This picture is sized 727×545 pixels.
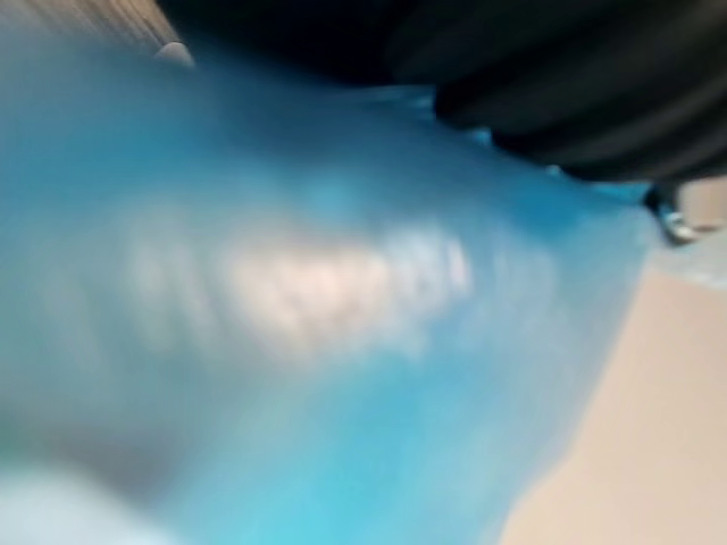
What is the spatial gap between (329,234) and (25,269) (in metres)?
0.072

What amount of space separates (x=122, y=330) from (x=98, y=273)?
16mm

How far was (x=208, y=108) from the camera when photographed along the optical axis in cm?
8.1

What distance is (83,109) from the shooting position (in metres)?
0.081

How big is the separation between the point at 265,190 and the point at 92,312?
5.3cm

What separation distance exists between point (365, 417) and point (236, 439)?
0.116 feet

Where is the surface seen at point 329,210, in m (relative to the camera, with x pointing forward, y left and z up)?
(0.089, 0.012, 0.018)

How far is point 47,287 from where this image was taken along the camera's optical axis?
3.24 inches

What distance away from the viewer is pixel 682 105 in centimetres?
4.6

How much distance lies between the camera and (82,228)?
0.084 metres

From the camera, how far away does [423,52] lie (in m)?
0.055

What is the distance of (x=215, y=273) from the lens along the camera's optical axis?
9.1 centimetres

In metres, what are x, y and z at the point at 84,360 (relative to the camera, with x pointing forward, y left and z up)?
(0.084, 0.071, -0.019)

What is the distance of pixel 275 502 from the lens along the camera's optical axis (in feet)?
0.298

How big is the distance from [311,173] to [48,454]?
8.9cm

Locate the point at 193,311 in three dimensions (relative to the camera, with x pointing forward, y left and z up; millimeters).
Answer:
(91, 48, -8)

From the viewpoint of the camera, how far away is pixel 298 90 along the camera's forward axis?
76 millimetres

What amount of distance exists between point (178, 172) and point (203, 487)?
78mm
